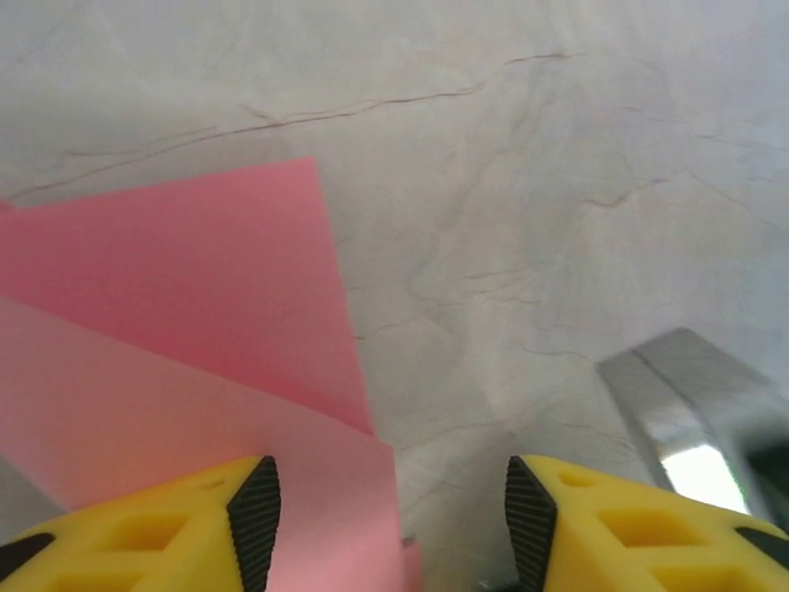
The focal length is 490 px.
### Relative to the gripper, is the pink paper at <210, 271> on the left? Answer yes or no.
Yes

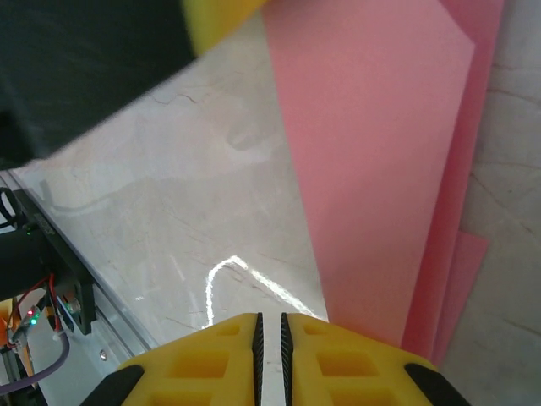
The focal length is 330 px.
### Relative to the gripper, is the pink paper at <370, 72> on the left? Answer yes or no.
No

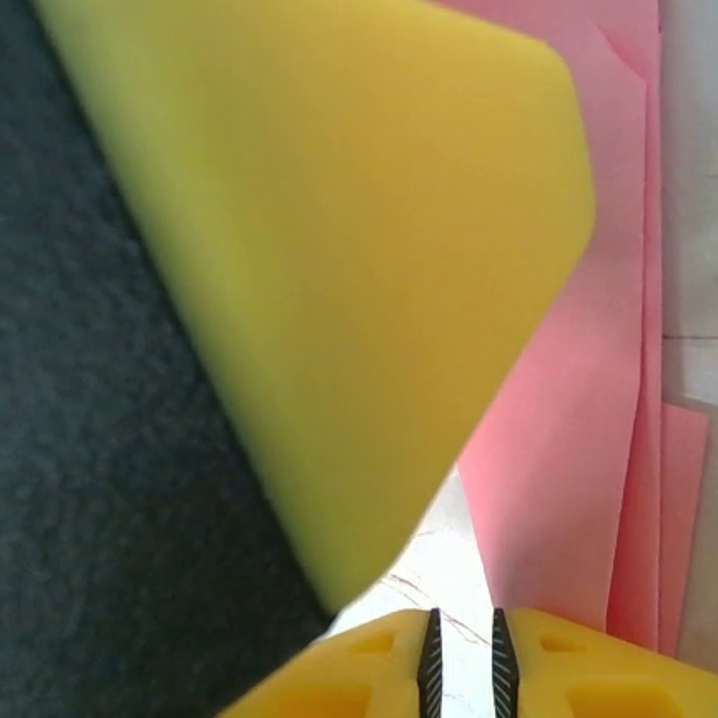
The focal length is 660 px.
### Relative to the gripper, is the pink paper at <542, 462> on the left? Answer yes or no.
No

